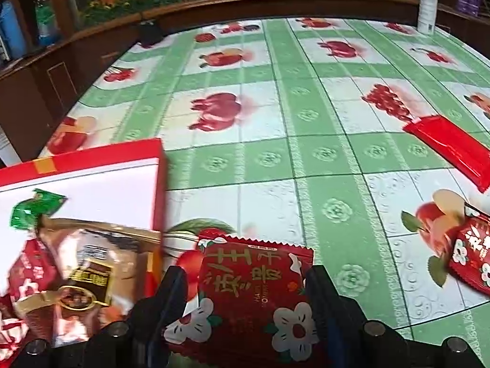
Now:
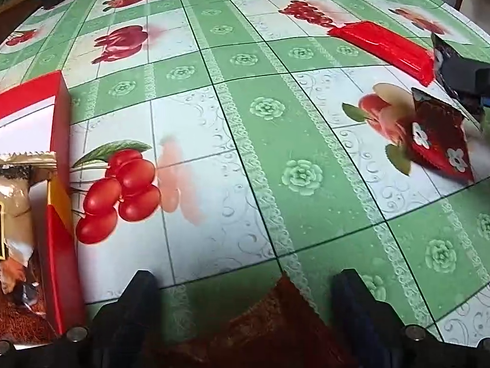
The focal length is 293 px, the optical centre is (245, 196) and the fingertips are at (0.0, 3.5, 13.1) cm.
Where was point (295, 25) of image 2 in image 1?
[375, 117]
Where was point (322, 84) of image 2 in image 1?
[388, 189]
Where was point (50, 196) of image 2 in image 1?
[150, 265]
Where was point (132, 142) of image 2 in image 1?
[220, 222]
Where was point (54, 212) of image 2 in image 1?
[152, 277]
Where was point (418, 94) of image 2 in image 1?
[469, 209]
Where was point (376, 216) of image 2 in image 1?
[404, 321]
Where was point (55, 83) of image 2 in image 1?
[156, 149]
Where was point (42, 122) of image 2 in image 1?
[141, 183]
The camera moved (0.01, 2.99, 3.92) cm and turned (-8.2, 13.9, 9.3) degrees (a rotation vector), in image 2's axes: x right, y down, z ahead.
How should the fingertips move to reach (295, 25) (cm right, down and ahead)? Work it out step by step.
Same point in image 1: (375, 117)
Lens distortion: too large to triangulate
Depth ~ 26.5 cm
Right of the camera ~ 5.3 cm
Down from the camera ~ -17.8 cm
Offset = (right, down, depth) - fingertips = (5.3, -17.8, 26.5) - (0.0, 3.5, 13.1) = (5.3, -21.3, 13.4) cm
Would closing now pinch that exact spot? no
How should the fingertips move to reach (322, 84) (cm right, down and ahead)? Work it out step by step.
Same point in image 1: (388, 189)
Lens distortion: too large to triangulate
Depth ~ 20.3 cm
Right of the camera ~ 5.8 cm
Down from the camera ~ -8.4 cm
Offset = (right, down, depth) - fingertips = (5.8, -8.4, 20.3) - (0.0, 3.5, 13.1) = (5.8, -11.9, 7.2) cm
Would closing now pinch that exact spot? no
